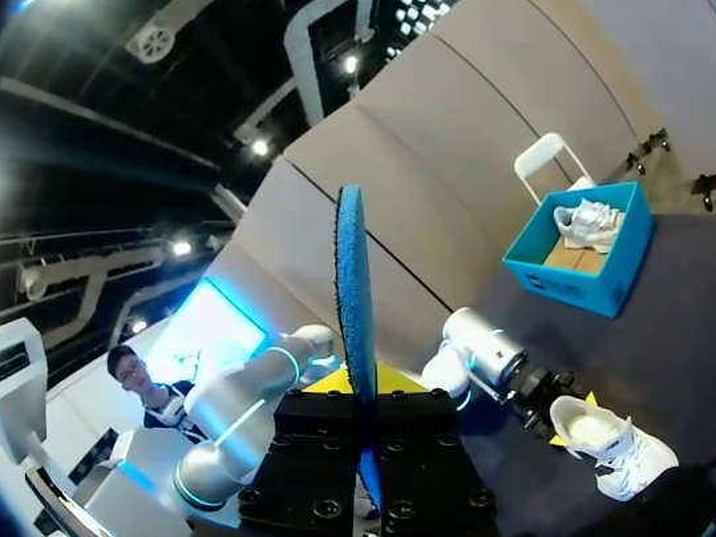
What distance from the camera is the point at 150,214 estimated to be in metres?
4.237

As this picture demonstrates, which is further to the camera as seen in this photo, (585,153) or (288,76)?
(288,76)

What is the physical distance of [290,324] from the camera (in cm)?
205.3

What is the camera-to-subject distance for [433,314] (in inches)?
70.63

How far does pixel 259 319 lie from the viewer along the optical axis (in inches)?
78.81

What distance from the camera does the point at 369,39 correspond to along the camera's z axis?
13.823 ft

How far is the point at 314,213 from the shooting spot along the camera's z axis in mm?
1705

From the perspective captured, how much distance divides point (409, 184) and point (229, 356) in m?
1.790

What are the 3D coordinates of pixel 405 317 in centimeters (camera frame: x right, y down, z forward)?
(31.6, 32.3, 182.5)

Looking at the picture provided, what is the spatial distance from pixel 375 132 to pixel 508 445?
6.120ft

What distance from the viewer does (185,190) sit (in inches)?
179.84

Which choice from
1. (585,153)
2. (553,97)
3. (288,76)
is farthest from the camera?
(288,76)

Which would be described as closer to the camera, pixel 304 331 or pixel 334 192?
pixel 304 331

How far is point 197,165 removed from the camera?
4.375m

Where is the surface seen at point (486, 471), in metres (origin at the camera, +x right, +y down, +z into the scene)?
(0.267, 0.435, 0.433)

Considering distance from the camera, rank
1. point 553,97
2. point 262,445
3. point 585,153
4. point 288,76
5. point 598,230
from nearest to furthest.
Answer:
point 262,445
point 598,230
point 553,97
point 585,153
point 288,76

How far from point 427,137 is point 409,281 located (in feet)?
3.287

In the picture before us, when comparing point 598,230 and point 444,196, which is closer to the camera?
point 598,230

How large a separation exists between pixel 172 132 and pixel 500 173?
182.65 inches

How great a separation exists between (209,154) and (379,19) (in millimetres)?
4276

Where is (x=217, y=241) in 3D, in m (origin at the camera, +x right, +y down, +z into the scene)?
(-3.086, -0.576, 5.567)

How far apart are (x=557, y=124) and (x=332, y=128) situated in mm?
1659

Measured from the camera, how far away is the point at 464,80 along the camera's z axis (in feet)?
5.056
